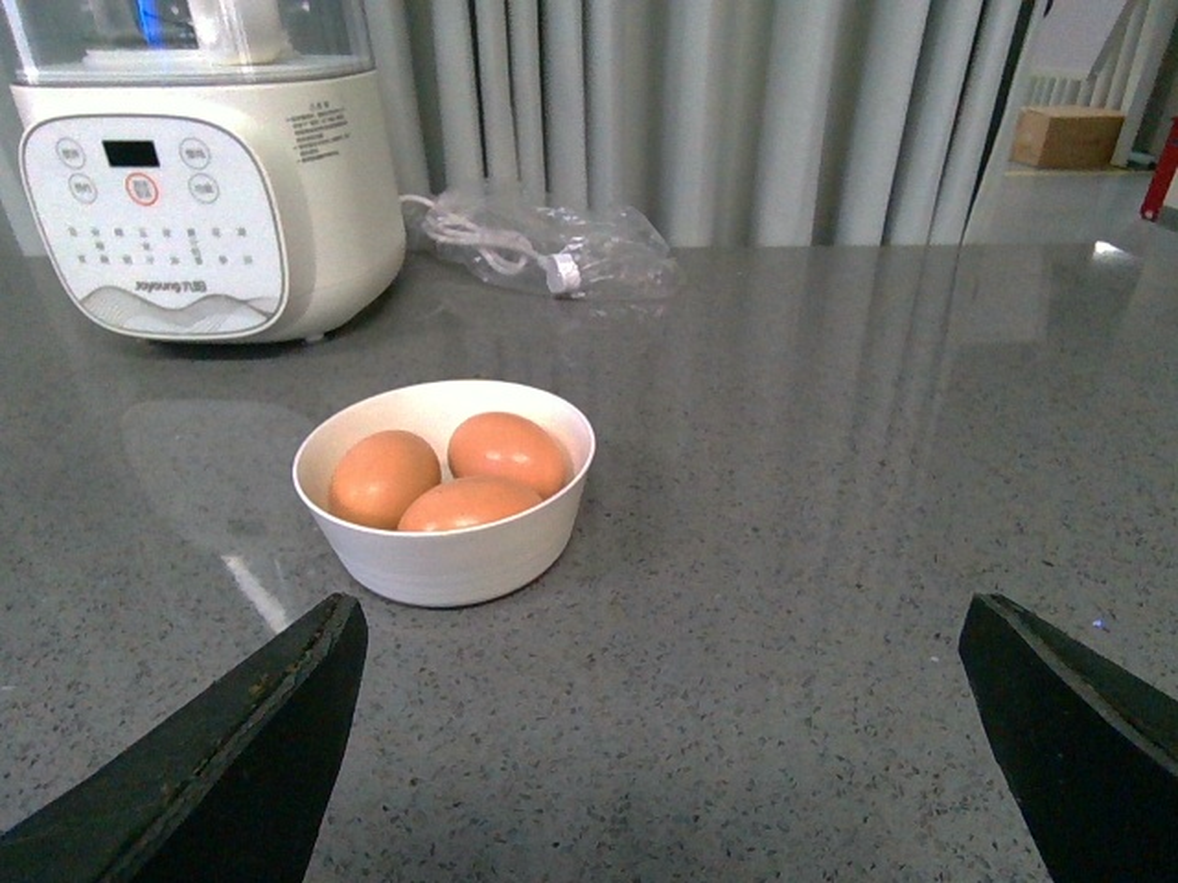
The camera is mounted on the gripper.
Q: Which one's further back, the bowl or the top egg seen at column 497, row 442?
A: The farther one is the top egg.
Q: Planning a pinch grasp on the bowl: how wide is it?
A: About 10.3cm across.
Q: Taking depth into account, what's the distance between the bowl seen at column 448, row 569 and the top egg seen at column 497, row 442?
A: Just about 6.7cm.
